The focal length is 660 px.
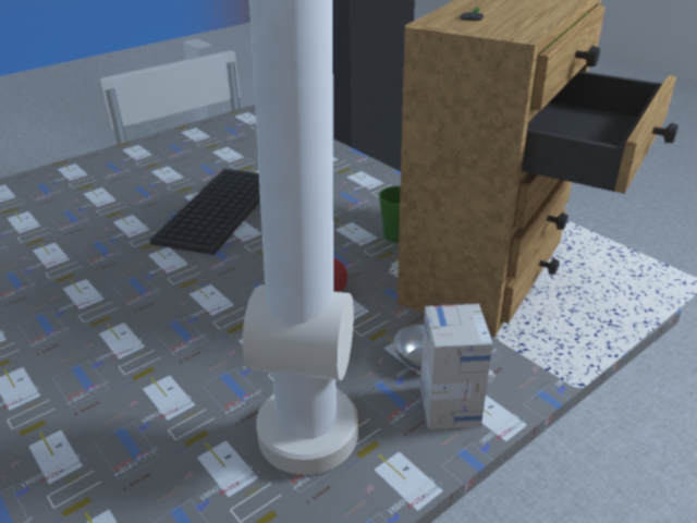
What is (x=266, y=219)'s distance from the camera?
0.661 metres

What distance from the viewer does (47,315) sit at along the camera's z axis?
1.054 metres

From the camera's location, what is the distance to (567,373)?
0.924m

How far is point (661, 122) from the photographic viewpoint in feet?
3.099

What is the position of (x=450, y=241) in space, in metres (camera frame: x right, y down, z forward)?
(0.145, -0.029, 0.944)

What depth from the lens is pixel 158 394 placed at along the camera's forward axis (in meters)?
0.905

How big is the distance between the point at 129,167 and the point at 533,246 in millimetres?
939

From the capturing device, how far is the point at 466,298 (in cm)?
97.9

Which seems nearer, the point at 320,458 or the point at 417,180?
the point at 320,458

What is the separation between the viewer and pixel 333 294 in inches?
28.64

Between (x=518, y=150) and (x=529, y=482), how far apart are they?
1186 mm

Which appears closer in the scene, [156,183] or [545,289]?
[545,289]

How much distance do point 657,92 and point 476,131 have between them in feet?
0.966

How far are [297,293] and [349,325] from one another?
0.096 metres

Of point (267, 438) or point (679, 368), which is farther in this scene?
point (679, 368)

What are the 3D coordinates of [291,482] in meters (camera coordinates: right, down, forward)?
(-0.067, 0.260, 0.783)

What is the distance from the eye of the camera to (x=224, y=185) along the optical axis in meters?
1.372
